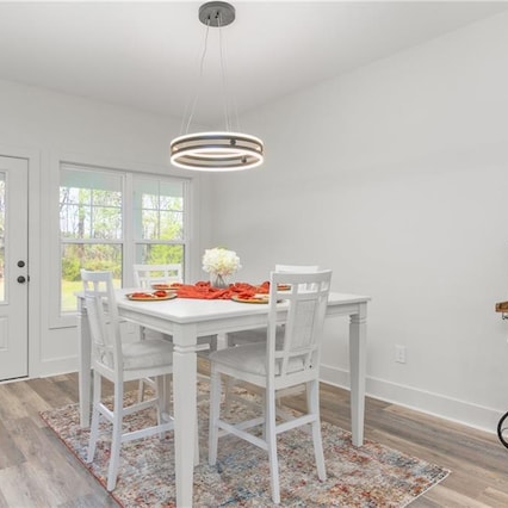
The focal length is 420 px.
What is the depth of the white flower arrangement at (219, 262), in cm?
270.9
